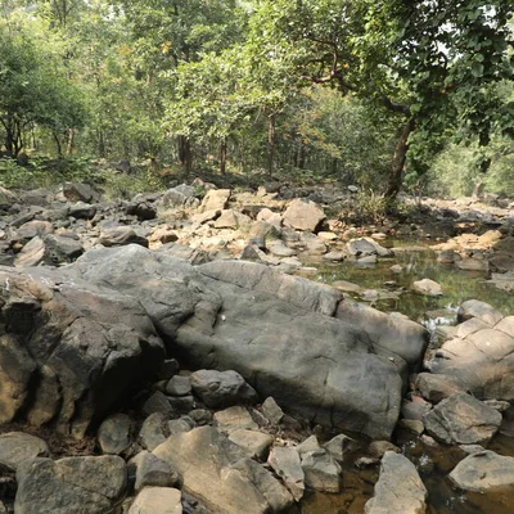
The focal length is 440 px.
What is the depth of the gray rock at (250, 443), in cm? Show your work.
Endpoints: (228, 435), (269, 448)
Real span ≈ 34.3 cm
Span in the image = √((269 - 228)² + (448 - 435)²) = 43 px
Depth = focal length · real span / span in the image = 440 · 34.3 / 43 = 351.0 cm
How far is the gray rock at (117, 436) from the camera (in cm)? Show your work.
Endpoints: (116, 413), (116, 454)
Real span ≈ 30.9 cm
Span in the image = 454 - 413 = 41 px
Depth = focal length · real span / span in the image = 440 · 30.9 / 41 = 331.6 cm
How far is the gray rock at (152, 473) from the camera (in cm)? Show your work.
Endpoints: (134, 476), (178, 476)
Real span ≈ 29.3 cm
Span in the image = 178 - 134 = 44 px
Depth = focal length · real span / span in the image = 440 · 29.3 / 44 = 293.0 cm
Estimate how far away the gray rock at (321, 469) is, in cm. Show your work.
Endpoints: (322, 449), (321, 491)
Real span ≈ 30.8 cm
Span in the image = √((322 - 321)² + (491 - 449)²) = 42 px
Depth = focal length · real span / span in the image = 440 · 30.8 / 42 = 322.7 cm
